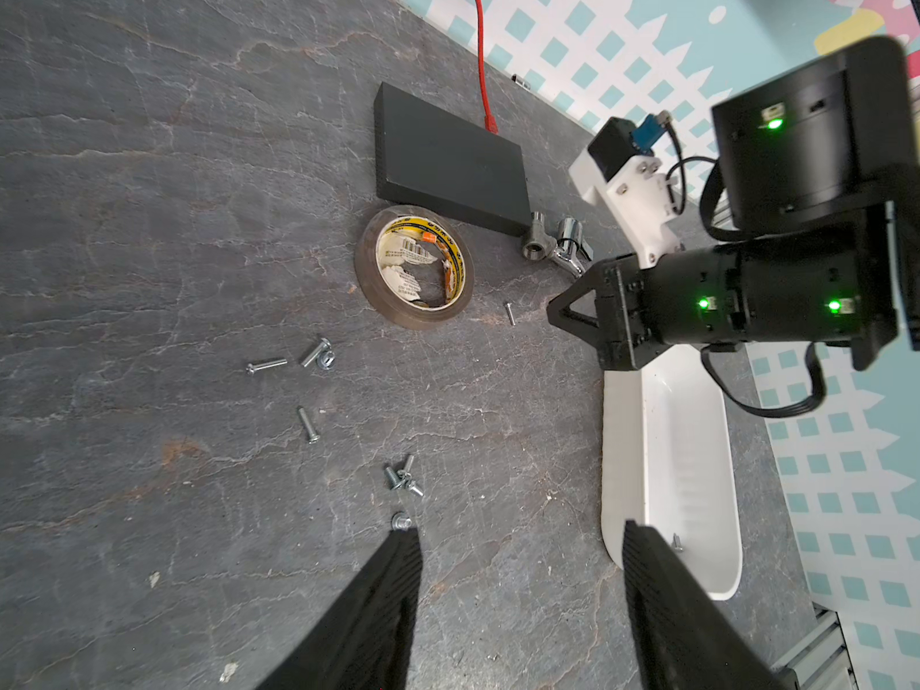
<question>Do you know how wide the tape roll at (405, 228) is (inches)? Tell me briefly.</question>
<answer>3.9 inches, roughly.</answer>
